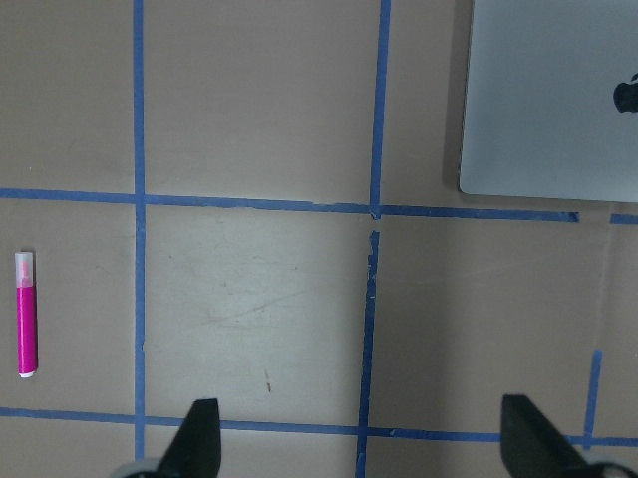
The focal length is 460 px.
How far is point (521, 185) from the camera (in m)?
0.456
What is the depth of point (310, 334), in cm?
48.7
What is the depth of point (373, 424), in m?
0.498
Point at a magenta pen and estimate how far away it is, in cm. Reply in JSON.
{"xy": [25, 288], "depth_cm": 47.7}
